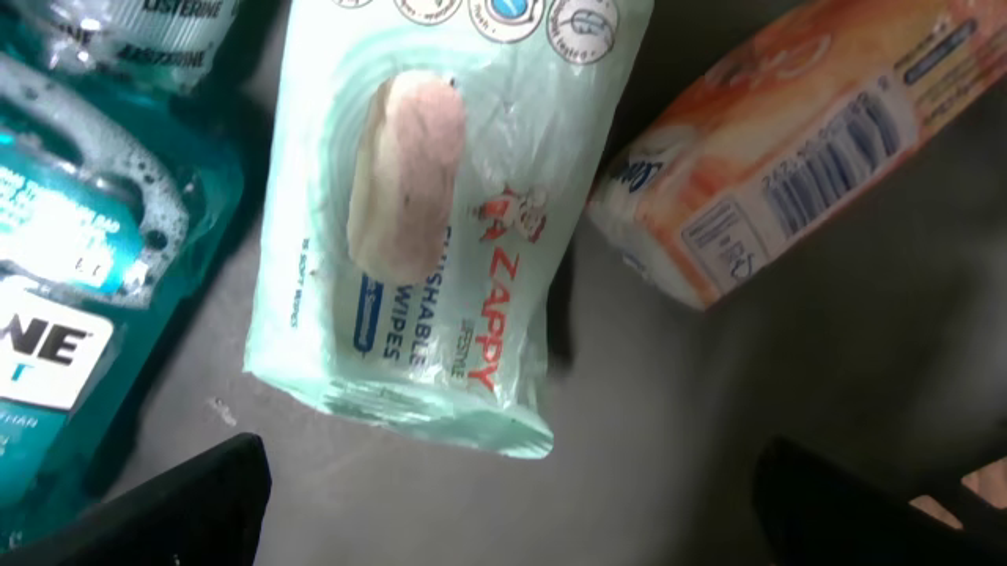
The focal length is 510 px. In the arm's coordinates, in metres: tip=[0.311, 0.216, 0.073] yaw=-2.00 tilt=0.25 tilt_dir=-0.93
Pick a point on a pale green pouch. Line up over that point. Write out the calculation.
Pale green pouch: at (414, 359)
Going straight down, the gripper lands at: (490, 409)
Offset right in the picture ~ -0.017 m
Offset up in the picture ~ 0.013 m
Picture right, in the arm's axes = (cos(yaw), sin(yaw)) = (cos(-2.00), sin(-2.00)) = (-0.416, -0.909)
Picture up, in the arm's axes = (-sin(yaw), cos(yaw)) = (0.909, -0.416)
Move = offset right * picture right + offset up * picture up = -0.017 * (-0.416, -0.909) + 0.013 * (0.909, -0.416) = (0.019, 0.010) m
Goal = tip + move = (0.311, 0.216) + (0.019, 0.010) = (0.330, 0.226) m
Distance to move = sqrt(0.019**2 + 0.010**2) = 0.021 m
Already lined up (within 0.02 m)? 0.021 >= 0.02, so no
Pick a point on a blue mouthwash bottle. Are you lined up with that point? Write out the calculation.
Blue mouthwash bottle: at (120, 170)
Going straight down, the gripper lands at: (490, 409)
Offset right in the picture ~ -0.072 m
Offset up in the picture ~ 0.053 m
Picture right, in the arm's axes = (cos(yaw), sin(yaw)) = (cos(-2.00), sin(-2.00)) = (-0.416, -0.909)
Picture up, in the arm's axes = (-sin(yaw), cos(yaw)) = (0.909, -0.416)
Move = offset right * picture right + offset up * picture up = -0.072 * (-0.416, -0.909) + 0.053 * (0.909, -0.416) = (0.078, 0.043) m
Goal = tip + move = (0.311, 0.216) + (0.078, 0.043) = (0.389, 0.259) m
Distance to move = sqrt(0.078**2 + 0.043**2) = 0.089 m
Lined up (within 0.02 m)? 0.089 >= 0.02, so no
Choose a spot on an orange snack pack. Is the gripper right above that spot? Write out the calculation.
Orange snack pack: at (823, 102)
Going straight down, the gripper lands at: (490, 409)
Offset right in the picture ~ 0.056 m
Offset up in the picture ~ 0.065 m
Picture right, in the arm's axes = (cos(yaw), sin(yaw)) = (cos(-2.00), sin(-2.00)) = (-0.416, -0.909)
Picture up, in the arm's axes = (-sin(yaw), cos(yaw)) = (0.909, -0.416)
Move = offset right * picture right + offset up * picture up = 0.056 * (-0.416, -0.909) + 0.065 * (0.909, -0.416) = (0.036, -0.078) m
Goal = tip + move = (0.311, 0.216) + (0.036, -0.078) = (0.347, 0.138) m
Distance to move = sqrt(0.036**2 + (-0.078)**2) = 0.086 m
Lined up (within 0.02 m)? 0.086 >= 0.02, so no
